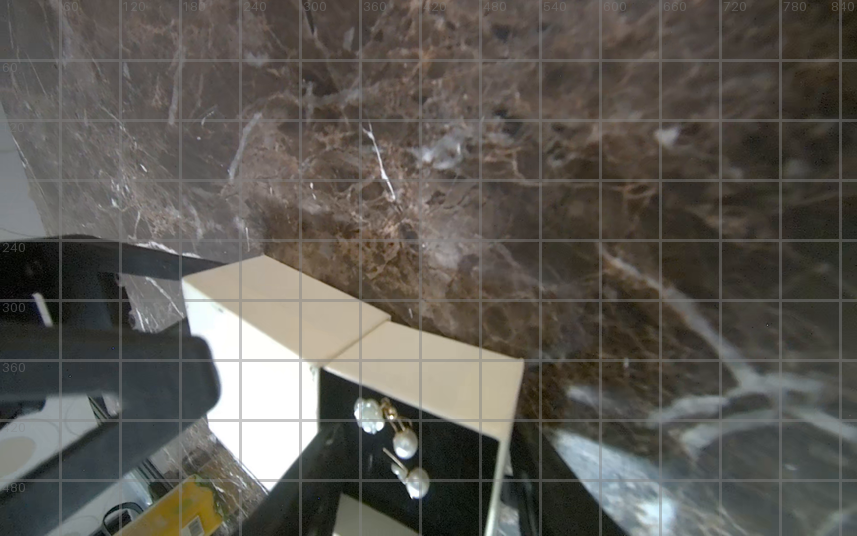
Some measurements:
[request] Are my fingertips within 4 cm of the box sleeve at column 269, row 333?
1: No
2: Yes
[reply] 1
